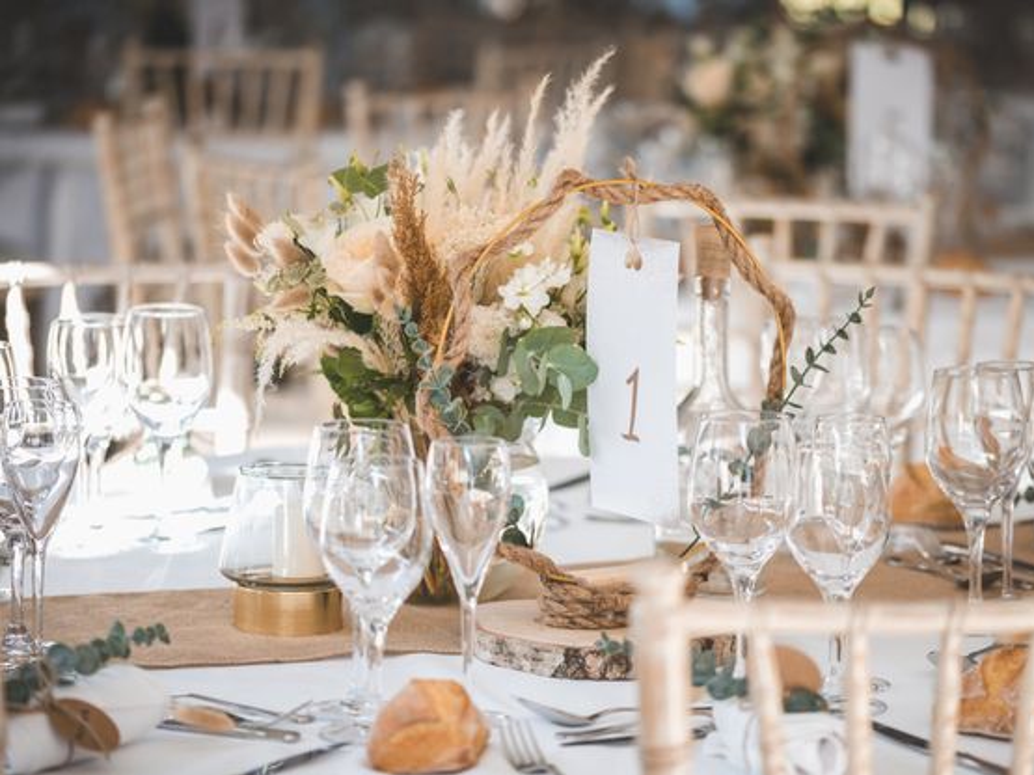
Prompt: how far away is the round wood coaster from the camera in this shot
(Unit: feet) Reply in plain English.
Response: Along the camera's viewing axis, the round wood coaster is 5.9 feet out.

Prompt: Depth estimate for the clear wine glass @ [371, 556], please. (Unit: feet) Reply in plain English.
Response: The clear wine glass @ [371, 556] sits 5.5 feet from the camera.

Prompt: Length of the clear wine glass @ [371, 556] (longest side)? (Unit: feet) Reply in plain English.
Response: At its longest, the clear wine glass @ [371, 556] measures roughly 0.7 feet.

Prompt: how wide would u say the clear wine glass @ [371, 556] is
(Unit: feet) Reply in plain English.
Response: A gripper closing on the clear wine glass @ [371, 556] needs an opening of about 0.2 feet.

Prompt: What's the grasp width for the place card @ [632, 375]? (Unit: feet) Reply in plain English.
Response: Edge to edge, the place card @ [632, 375] spans 0.2 feet.

